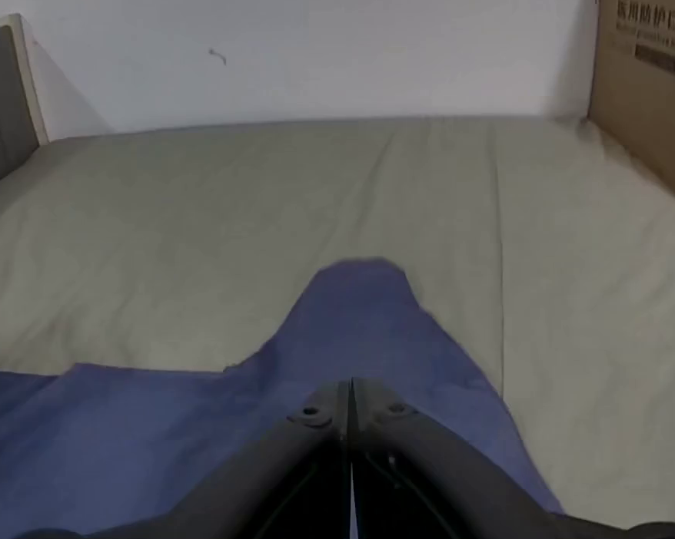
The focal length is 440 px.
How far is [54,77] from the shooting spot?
3.154 ft

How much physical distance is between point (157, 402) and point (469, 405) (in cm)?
26.4

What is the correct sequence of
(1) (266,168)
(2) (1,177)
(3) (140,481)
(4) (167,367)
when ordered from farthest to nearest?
(2) (1,177) → (1) (266,168) → (4) (167,367) → (3) (140,481)

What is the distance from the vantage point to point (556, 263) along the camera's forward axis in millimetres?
480

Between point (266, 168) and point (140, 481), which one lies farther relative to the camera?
point (266, 168)

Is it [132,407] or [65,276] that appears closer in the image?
[132,407]

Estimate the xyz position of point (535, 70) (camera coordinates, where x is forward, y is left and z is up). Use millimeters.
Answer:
(886, -471, 460)

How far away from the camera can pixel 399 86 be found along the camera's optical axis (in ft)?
3.081

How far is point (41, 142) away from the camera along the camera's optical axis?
3.411ft

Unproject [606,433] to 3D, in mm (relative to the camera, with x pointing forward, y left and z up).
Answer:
(299, -213, -142)

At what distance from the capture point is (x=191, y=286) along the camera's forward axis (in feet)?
1.625

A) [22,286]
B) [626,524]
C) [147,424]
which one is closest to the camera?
[626,524]

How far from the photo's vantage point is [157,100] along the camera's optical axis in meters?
0.992

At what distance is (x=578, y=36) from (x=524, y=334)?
2.731 ft

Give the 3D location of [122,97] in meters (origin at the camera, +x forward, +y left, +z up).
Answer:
(0.992, 0.569, 0.426)

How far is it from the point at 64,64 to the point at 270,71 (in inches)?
23.33

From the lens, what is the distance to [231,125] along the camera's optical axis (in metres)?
0.968

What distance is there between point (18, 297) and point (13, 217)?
283mm

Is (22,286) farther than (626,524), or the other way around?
(22,286)

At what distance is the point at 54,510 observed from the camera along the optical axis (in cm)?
26.9

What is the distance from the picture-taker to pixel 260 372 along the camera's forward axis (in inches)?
15.18

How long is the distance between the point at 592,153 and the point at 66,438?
91.8 centimetres

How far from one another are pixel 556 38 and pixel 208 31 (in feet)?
2.710
